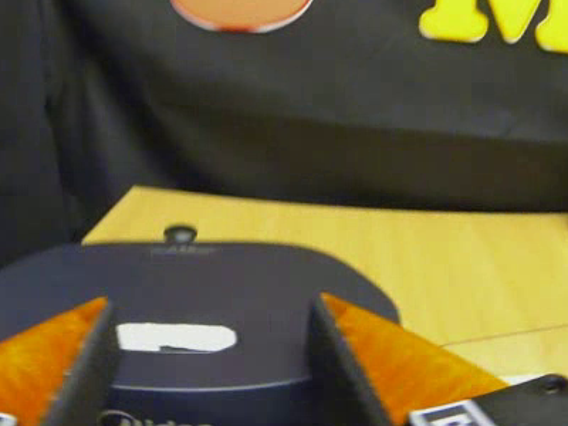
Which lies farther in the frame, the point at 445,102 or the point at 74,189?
the point at 74,189

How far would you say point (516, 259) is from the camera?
0.643 metres

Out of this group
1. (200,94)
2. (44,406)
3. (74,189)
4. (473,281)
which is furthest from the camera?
(74,189)

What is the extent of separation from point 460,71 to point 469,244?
12.24 inches

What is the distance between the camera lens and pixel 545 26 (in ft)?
1.867

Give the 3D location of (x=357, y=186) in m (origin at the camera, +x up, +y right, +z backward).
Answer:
(0.050, 0.130, -0.796)

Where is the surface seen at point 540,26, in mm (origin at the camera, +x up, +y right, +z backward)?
(298, 418, -571)

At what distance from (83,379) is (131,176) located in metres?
0.846

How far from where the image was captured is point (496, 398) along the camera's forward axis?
0.082m

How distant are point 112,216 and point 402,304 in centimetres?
50.5

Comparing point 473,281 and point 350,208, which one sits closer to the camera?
point 473,281

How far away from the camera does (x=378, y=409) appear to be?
9.1cm

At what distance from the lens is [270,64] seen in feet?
2.300

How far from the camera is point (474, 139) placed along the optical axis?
70.0 centimetres

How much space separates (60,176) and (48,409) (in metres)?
0.946

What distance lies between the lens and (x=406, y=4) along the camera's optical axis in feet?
2.013

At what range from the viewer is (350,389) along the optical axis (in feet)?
0.338

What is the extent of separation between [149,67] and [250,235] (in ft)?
1.238

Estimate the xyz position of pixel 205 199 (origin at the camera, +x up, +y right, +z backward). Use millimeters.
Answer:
(27, -146, -832)

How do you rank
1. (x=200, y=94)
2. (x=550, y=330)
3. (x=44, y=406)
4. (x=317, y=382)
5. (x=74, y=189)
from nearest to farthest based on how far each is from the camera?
(x=44, y=406) → (x=317, y=382) → (x=550, y=330) → (x=200, y=94) → (x=74, y=189)

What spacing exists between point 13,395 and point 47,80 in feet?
2.913

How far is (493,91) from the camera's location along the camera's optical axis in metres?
0.652

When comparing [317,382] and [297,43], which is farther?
[297,43]
